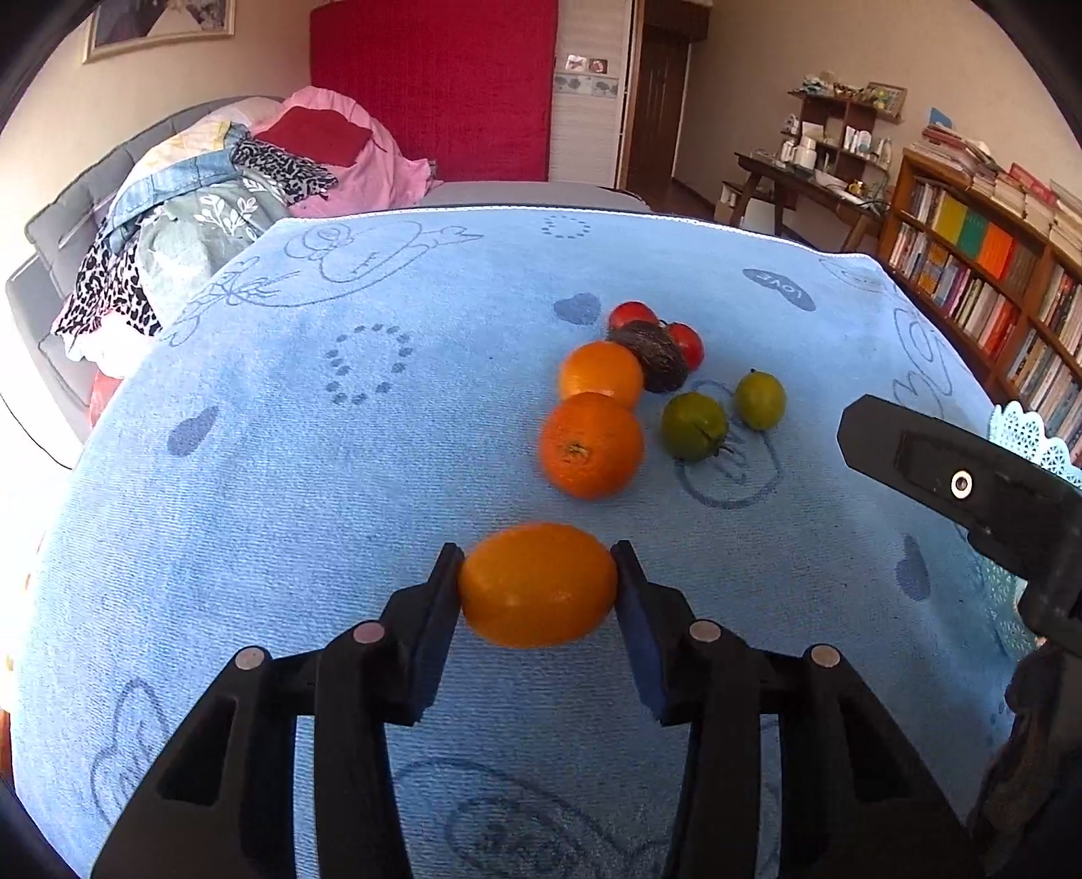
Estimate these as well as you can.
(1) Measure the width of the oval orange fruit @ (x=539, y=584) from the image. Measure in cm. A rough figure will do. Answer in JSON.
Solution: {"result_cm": 4}
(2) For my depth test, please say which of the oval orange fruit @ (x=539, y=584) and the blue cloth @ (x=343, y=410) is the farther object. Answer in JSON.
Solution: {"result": "blue cloth"}
